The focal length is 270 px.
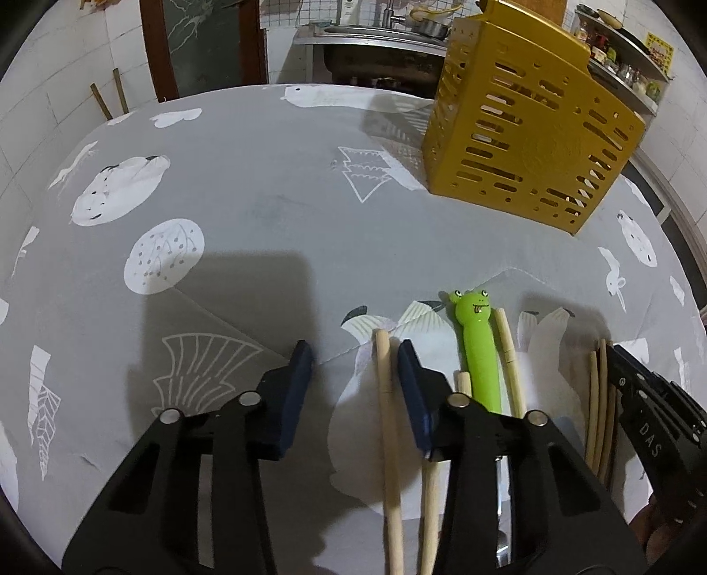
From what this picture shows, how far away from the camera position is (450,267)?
0.151m

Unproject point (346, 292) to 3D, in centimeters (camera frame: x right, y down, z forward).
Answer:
(-0.4, 0.5, 13.8)

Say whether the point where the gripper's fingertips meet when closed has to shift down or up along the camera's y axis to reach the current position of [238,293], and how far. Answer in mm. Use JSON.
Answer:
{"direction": "up", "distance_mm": 29}

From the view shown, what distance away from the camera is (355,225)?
16.0 cm

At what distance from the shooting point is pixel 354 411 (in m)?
0.108

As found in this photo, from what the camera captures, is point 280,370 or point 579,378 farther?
point 579,378

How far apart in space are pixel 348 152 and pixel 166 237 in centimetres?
14.8

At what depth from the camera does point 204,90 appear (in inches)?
40.97

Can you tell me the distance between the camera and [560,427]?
0.337 ft

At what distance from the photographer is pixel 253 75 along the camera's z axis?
1031 millimetres

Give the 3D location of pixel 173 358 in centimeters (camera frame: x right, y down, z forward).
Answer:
(-8.9, 3.8, 11.0)

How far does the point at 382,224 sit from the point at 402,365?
0.089m

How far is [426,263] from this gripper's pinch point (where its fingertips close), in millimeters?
65

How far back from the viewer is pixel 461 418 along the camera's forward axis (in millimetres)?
68

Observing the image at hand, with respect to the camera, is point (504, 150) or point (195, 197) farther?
point (195, 197)

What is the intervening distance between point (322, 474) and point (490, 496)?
2.95 inches

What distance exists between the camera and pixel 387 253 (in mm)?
152

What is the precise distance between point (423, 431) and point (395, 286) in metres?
0.083

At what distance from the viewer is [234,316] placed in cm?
12.6

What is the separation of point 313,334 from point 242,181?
4.87 inches

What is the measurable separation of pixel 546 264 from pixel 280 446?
0.195 m

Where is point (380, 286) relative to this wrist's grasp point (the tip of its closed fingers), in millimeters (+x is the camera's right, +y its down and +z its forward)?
(14, -32, 10)

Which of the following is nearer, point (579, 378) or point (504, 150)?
point (579, 378)

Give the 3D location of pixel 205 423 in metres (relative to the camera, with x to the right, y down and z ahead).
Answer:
(-0.047, 0.045, 0.069)

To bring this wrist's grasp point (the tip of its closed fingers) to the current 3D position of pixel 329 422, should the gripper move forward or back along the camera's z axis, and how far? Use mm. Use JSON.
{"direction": "back", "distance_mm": 25}

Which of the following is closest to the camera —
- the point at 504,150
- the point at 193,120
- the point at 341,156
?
the point at 504,150

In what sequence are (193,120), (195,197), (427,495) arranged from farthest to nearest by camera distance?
(193,120) > (195,197) > (427,495)
